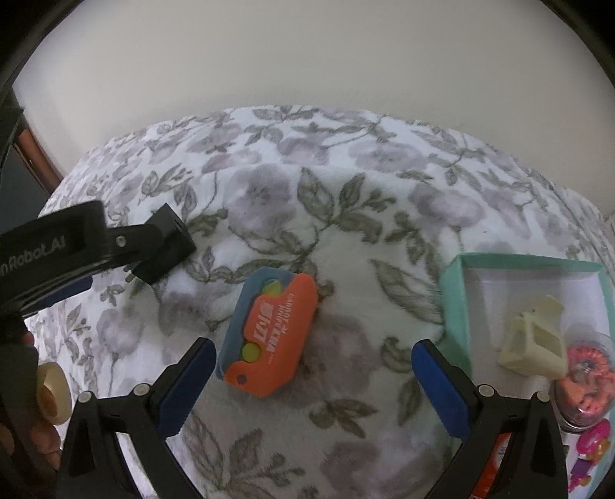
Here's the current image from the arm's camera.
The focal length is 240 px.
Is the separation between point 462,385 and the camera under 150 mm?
yes
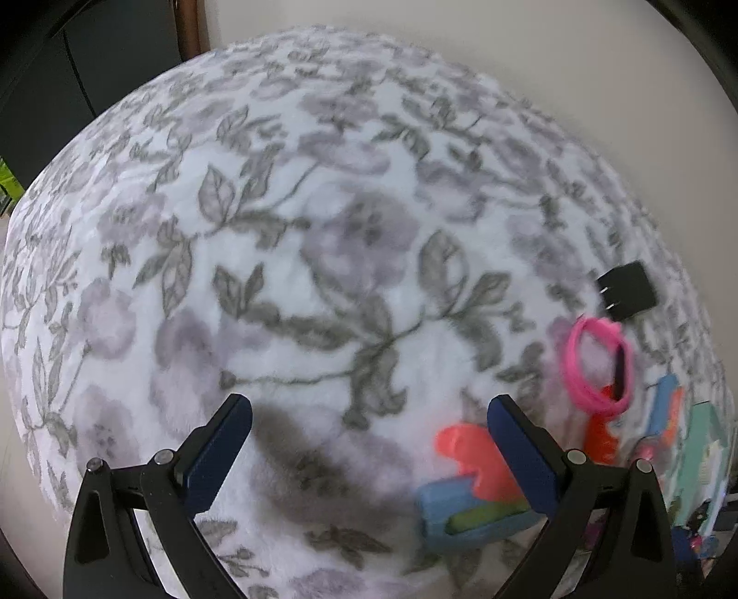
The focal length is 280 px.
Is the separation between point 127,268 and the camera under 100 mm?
no
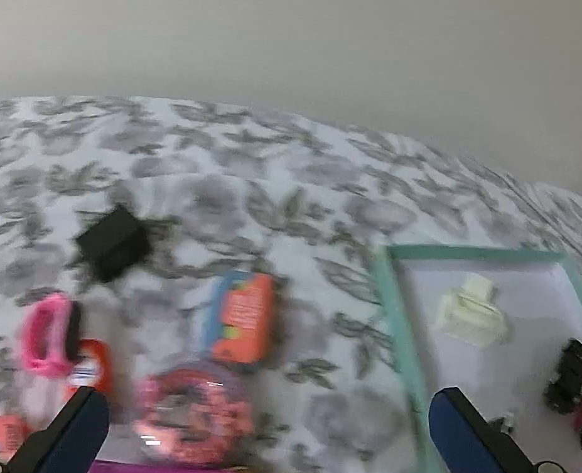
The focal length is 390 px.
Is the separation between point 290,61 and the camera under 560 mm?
yes
